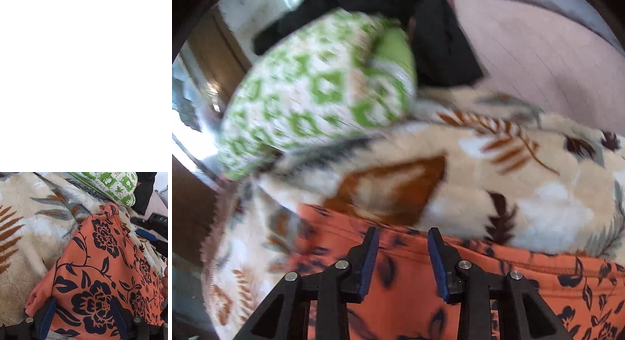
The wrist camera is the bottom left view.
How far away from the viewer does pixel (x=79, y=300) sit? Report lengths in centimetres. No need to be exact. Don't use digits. twelve centimetres
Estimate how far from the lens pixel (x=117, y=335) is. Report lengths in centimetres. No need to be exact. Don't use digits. twelve centimetres
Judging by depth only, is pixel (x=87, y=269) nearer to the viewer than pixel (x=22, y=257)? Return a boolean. false
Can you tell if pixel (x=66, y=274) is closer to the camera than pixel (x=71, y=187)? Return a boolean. true
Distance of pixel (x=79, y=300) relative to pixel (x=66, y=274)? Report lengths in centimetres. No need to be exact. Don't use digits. three centimetres
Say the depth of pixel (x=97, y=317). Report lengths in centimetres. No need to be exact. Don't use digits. twelve centimetres
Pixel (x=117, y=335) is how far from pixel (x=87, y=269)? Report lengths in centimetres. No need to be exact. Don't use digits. eleven centimetres
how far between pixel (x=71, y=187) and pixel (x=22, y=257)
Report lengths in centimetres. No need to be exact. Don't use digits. twenty centimetres
